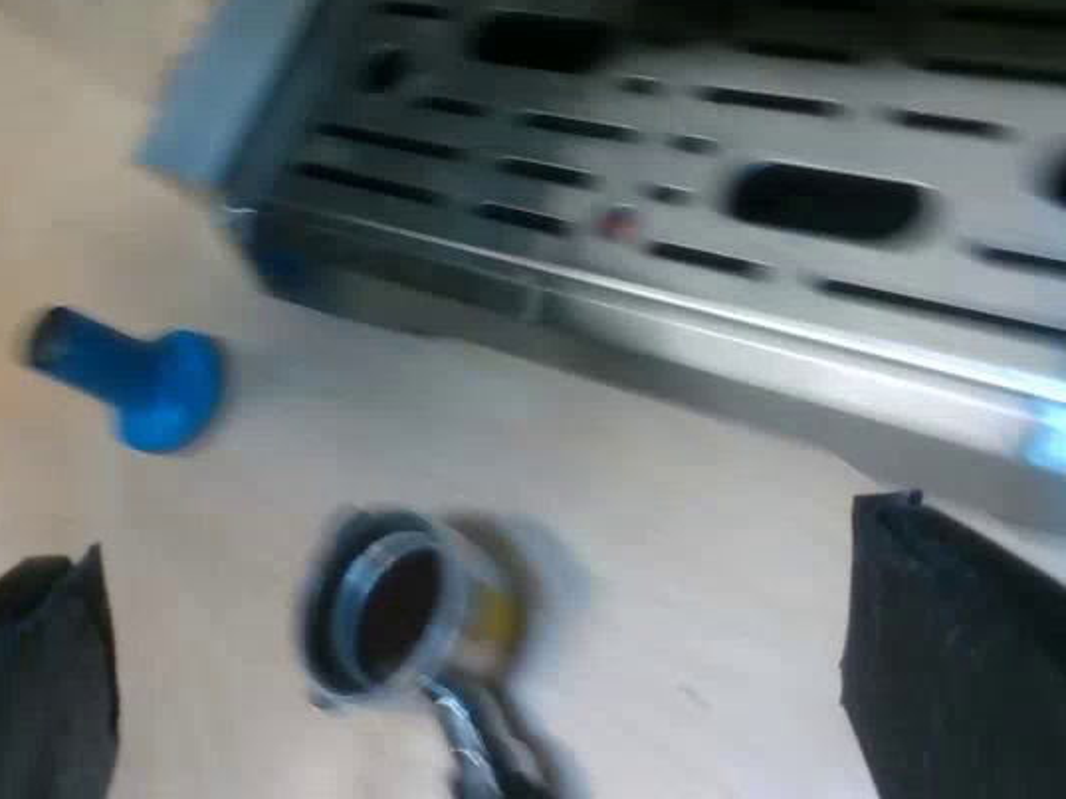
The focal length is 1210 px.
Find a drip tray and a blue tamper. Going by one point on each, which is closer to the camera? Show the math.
Drip tray: at (730, 104), depth ~ 33.6 cm
Blue tamper: at (135, 373), depth ~ 45.4 cm
Depths: 33.6 < 45.4
Answer: drip tray
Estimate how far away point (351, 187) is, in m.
0.398
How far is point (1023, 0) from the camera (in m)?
0.303
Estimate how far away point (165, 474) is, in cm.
47.3
